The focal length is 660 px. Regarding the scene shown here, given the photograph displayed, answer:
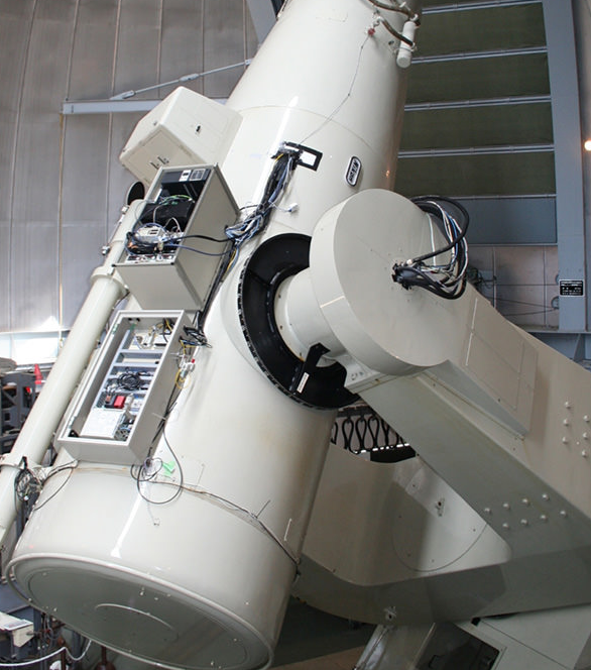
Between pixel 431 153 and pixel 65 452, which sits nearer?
pixel 65 452

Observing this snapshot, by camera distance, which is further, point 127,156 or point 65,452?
point 127,156

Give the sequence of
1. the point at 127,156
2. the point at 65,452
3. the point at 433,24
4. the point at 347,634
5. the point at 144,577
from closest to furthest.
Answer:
the point at 144,577, the point at 65,452, the point at 127,156, the point at 347,634, the point at 433,24

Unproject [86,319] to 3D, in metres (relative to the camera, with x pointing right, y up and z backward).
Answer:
(-1.25, 0.09, -3.92)

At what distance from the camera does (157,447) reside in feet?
10.5

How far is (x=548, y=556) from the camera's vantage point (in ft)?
12.9

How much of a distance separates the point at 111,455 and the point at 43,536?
49 cm

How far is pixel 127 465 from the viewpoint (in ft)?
10.4

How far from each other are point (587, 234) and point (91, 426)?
846 centimetres

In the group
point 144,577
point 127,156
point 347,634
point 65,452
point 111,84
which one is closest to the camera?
point 144,577

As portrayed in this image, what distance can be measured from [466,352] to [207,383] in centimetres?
131

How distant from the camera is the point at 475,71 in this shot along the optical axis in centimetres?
897

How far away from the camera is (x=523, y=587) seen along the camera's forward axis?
4288 millimetres

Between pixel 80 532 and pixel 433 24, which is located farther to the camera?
pixel 433 24

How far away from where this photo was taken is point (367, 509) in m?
4.99

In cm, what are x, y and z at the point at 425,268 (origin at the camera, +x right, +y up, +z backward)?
(63, 32, -316)

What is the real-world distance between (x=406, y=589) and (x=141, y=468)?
99.8 inches

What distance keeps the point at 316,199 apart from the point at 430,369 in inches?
50.2

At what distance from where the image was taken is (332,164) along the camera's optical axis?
3935 millimetres

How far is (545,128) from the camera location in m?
9.30

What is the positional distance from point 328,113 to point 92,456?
2.44 meters

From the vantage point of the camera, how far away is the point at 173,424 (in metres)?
3.25

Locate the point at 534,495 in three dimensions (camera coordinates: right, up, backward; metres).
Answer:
(1.28, -0.86, -3.55)
